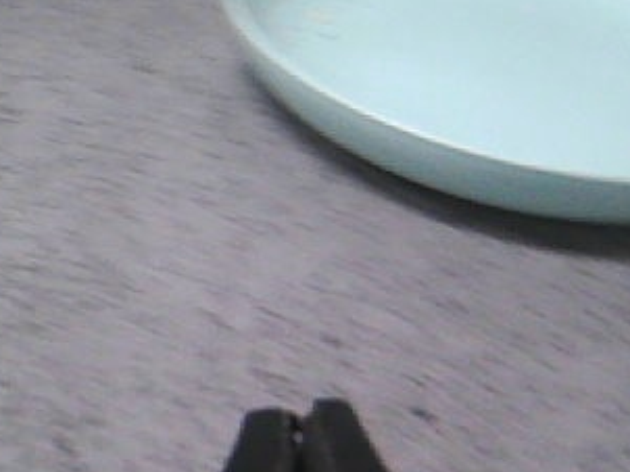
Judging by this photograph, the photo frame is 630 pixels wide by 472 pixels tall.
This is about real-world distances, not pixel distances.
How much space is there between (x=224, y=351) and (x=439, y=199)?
8.5cm

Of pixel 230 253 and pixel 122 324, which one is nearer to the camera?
pixel 122 324

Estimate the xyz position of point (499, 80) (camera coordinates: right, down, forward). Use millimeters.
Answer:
(59, -50, 327)

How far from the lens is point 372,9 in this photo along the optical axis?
1.186 feet

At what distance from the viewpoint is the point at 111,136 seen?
0.28 meters

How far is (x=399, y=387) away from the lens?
21.2cm

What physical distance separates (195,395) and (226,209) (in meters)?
0.07

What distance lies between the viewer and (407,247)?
0.829 ft

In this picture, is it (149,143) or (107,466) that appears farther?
(149,143)

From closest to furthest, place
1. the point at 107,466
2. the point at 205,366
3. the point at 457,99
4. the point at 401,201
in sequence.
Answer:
the point at 107,466 → the point at 205,366 → the point at 401,201 → the point at 457,99

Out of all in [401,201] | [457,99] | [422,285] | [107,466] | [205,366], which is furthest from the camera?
[457,99]

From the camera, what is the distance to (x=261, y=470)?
0.10 meters

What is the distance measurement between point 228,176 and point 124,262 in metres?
0.05

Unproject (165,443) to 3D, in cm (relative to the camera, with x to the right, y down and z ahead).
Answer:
(-2.8, 3.9, 19.2)

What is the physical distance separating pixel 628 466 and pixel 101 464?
0.10 meters

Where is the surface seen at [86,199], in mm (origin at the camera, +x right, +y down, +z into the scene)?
(-57, -9, 252)

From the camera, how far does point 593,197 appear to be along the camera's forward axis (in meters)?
0.24

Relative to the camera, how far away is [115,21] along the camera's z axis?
337 mm

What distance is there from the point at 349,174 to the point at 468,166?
1.65 inches

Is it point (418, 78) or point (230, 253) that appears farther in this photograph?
point (418, 78)

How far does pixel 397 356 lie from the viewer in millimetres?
220

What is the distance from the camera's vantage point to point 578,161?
0.950 feet

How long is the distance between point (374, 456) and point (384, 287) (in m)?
0.14
